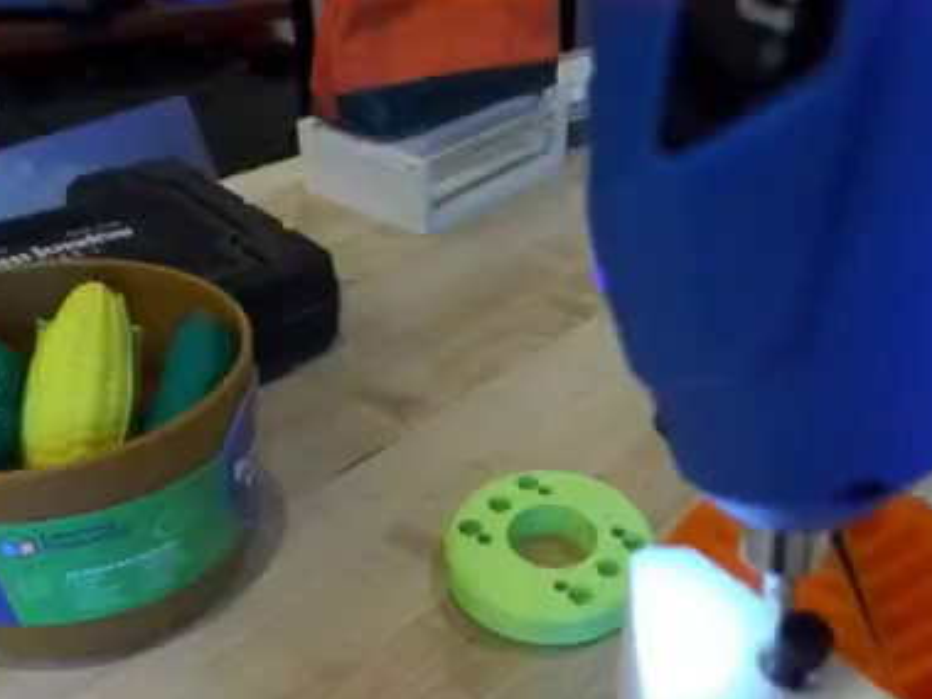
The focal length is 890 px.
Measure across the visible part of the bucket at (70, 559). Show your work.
True size ≈ 15.1 cm
Edge pixels: (33, 267), (33, 660)
Size in pixels = 660 - 267 = 393 px
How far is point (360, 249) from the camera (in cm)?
59.4
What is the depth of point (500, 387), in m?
0.49
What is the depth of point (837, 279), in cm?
10.1
